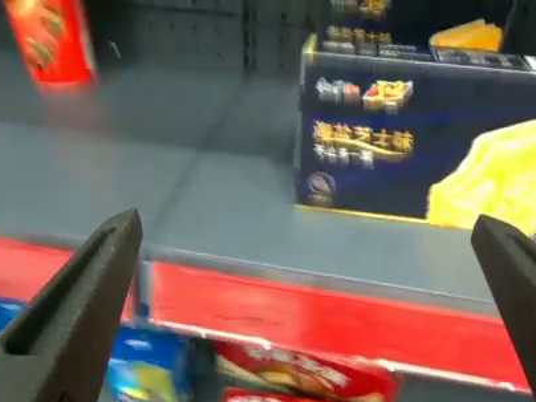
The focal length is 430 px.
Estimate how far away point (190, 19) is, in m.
0.450
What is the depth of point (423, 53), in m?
0.233
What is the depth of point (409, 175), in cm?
26.5
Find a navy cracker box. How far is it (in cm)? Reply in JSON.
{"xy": [442, 134], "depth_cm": 24.5}
